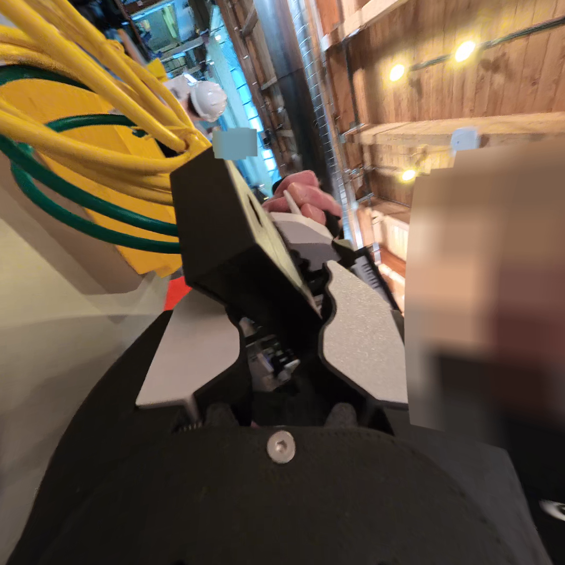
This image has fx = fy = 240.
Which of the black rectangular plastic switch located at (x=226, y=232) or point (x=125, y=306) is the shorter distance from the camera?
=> the black rectangular plastic switch located at (x=226, y=232)
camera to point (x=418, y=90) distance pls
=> 111.7 inches
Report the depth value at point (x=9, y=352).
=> 6.7 inches
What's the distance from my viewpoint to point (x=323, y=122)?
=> 142.8 inches
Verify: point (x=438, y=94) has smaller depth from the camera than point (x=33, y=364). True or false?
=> false
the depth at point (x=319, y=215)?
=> 7.4 inches
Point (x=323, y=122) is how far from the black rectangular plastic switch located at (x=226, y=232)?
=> 171.4 inches
